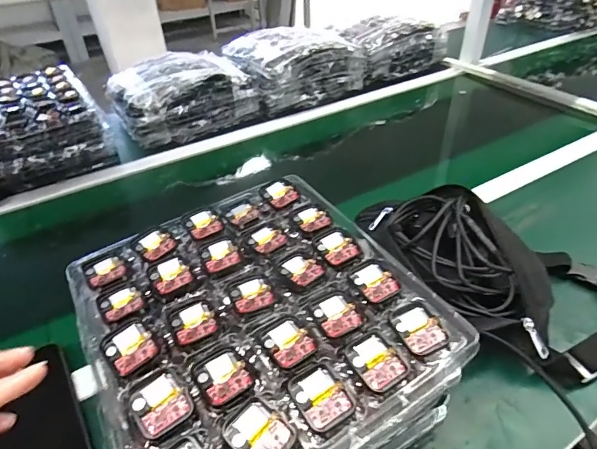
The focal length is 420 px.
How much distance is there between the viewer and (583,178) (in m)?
0.754

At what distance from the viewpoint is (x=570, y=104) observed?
94.2 cm

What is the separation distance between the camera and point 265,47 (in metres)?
1.014

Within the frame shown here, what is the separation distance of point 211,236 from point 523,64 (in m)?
1.532

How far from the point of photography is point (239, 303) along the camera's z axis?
1.153 feet

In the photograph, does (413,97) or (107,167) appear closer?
(107,167)

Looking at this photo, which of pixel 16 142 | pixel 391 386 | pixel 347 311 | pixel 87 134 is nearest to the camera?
pixel 391 386

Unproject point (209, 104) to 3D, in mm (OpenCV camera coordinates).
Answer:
(-184, -250, 867)

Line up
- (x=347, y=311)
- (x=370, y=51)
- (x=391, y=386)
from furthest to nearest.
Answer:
1. (x=370, y=51)
2. (x=347, y=311)
3. (x=391, y=386)

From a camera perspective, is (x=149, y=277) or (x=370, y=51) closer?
(x=149, y=277)

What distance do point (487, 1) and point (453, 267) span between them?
90.2 cm

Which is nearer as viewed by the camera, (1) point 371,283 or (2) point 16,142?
(1) point 371,283

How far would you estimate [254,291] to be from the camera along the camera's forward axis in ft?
1.180

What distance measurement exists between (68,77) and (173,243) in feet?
2.077

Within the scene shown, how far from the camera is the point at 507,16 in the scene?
150.1 cm

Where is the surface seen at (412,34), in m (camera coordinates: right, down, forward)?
(0.293, -0.488, 1.073)

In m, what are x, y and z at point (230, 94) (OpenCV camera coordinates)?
(-0.143, -0.274, 0.880)

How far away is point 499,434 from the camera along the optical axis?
408 mm

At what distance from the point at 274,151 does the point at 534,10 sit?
110.6 centimetres

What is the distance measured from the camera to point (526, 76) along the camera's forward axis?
1.518m

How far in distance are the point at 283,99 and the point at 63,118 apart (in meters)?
0.454

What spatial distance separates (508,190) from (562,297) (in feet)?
0.763

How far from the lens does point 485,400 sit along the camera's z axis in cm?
43.5
